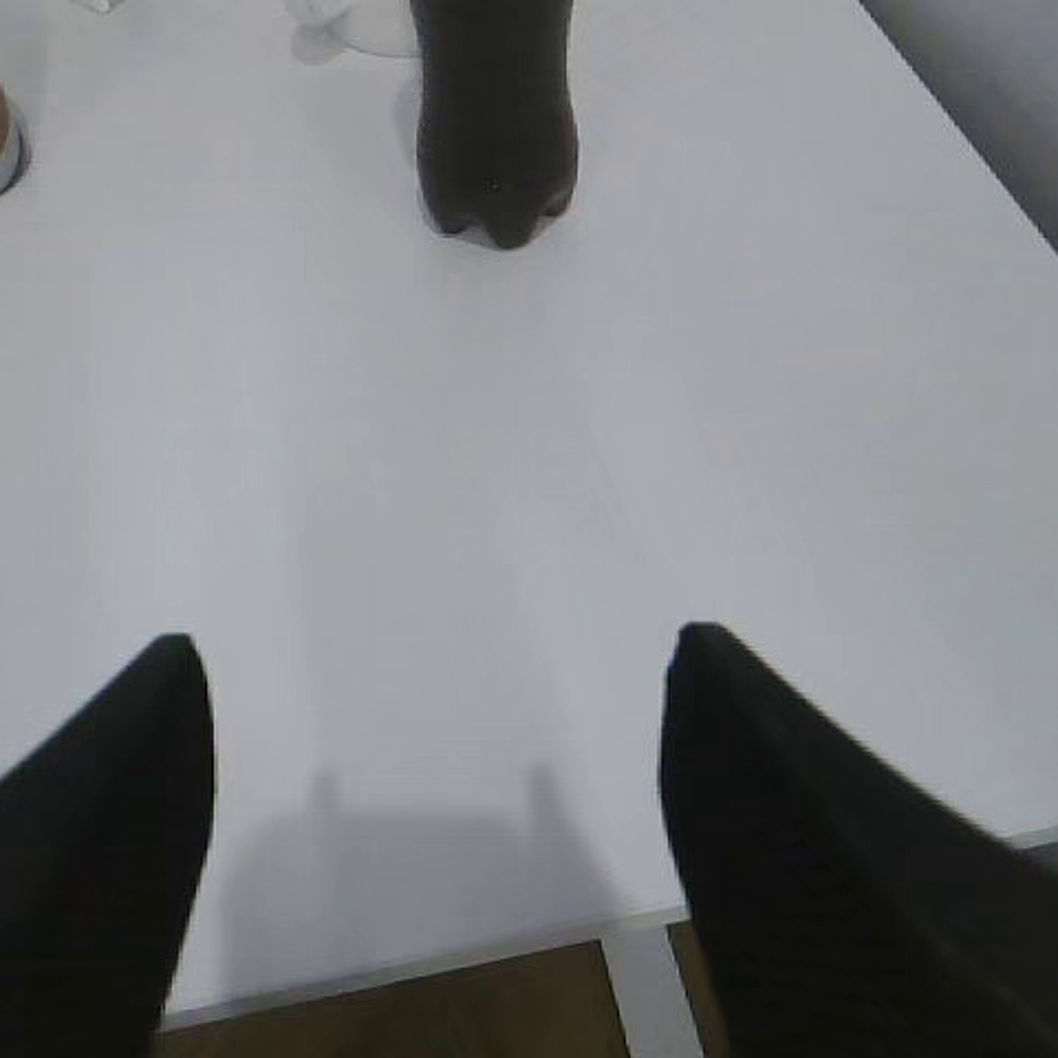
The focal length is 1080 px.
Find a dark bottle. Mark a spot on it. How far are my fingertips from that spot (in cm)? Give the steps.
Where the fingertips would meet: at (441, 715), depth: about 12.1 cm
Dark bottle: at (492, 113), depth: about 35.4 cm
Forward = object depth - fingertip depth = 35.4 - 12.1 = 23.3 cm
Right of the fingertips: about 1.4 cm
Down from the fingertips: about -14.8 cm
Total distance = sqrt(forward^2 + right^2 + down^2) = sqrt(23.3^2 + 1.4^2 + (-14.8)^2) = 27.6 cm
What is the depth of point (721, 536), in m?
0.327
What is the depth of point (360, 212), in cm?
41.7
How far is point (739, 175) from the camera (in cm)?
41.7
